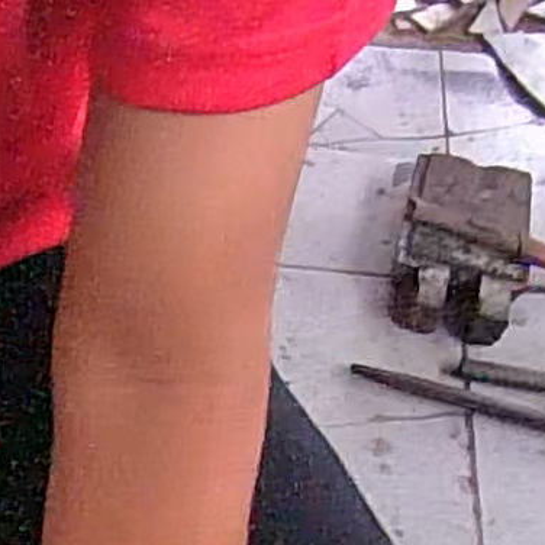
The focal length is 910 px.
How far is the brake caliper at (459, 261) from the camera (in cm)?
92.3
